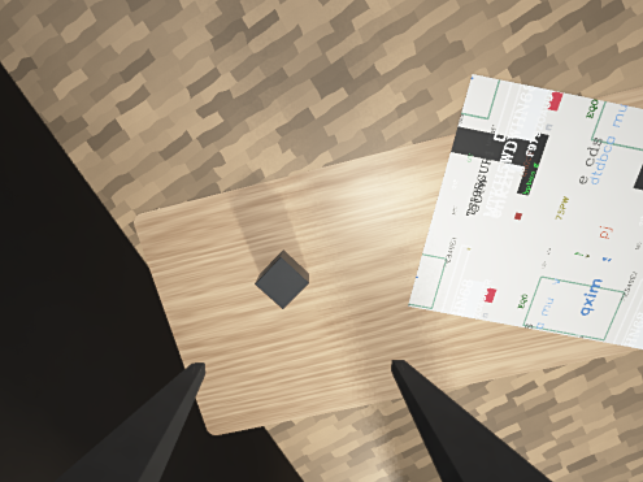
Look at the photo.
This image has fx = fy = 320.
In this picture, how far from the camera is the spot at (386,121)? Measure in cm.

28.5

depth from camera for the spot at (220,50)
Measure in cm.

26.7

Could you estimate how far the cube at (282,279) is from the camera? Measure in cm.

26.8

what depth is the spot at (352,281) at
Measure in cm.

30.6

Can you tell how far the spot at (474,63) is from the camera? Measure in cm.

28.1

